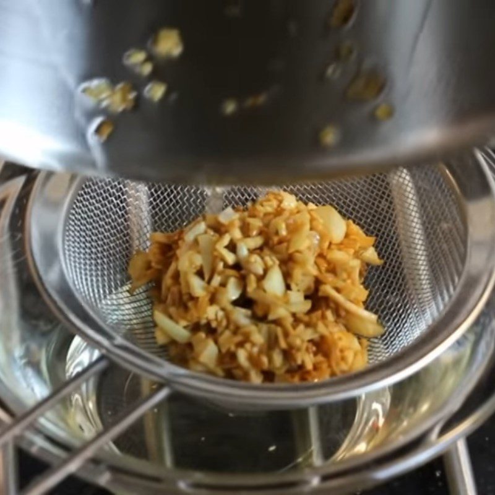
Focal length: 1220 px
Relative to the camera, the strainer mesh sits at a depth of 456 millimetres.
The depth of the surface at (x=278, y=292) is 410 millimetres.
In this image, the depth of the surface at (x=77, y=353) is roughly 399 millimetres.
The surface at (x=145, y=290) sits 441 millimetres from the camera.
The surface at (x=432, y=96) appears at a camera distance of 305 millimetres.
The distance from the strainer mesh at (x=366, y=200) to the surface at (x=432, y=96) is 152 millimetres.
